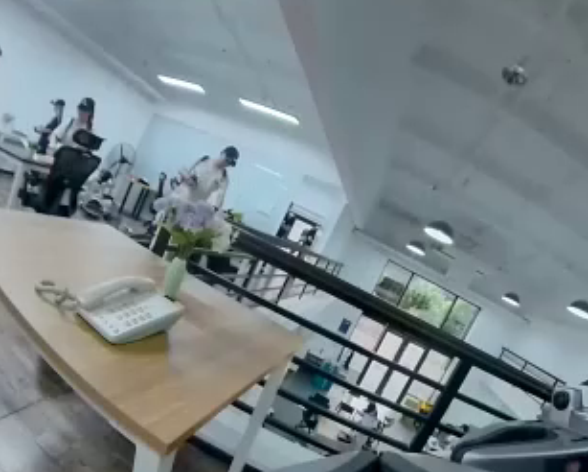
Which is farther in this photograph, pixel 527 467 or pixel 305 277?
pixel 305 277

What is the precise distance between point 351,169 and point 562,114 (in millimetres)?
2813

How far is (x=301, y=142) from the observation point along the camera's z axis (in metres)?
5.980

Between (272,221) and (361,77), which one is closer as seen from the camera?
(361,77)

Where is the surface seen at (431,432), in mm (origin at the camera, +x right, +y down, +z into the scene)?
(594, 882, 999)

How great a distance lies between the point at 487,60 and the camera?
8.525 ft

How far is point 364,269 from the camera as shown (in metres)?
6.342

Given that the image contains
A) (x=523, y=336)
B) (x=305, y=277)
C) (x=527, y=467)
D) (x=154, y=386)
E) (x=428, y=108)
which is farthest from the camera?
(x=523, y=336)

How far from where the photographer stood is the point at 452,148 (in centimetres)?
403.0

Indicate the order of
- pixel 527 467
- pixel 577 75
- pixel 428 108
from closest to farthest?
pixel 527 467 < pixel 577 75 < pixel 428 108

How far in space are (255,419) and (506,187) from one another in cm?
467.8

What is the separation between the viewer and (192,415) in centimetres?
44.2

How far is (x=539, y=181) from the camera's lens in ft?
10.760

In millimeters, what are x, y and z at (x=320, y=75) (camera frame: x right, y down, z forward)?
(155, -1250, 2249)

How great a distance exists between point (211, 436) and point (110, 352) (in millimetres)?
1044

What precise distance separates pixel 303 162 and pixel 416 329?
5.252 metres

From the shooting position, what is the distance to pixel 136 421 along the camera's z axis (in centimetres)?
37.8

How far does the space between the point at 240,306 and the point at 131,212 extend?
5.559 m

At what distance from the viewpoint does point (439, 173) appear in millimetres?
4650

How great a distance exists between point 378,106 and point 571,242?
3.853 meters

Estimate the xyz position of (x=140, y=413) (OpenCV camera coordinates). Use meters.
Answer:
(-0.259, 0.258, 0.399)

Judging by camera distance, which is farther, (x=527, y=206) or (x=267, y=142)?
(x=267, y=142)

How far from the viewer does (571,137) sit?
246.3 cm
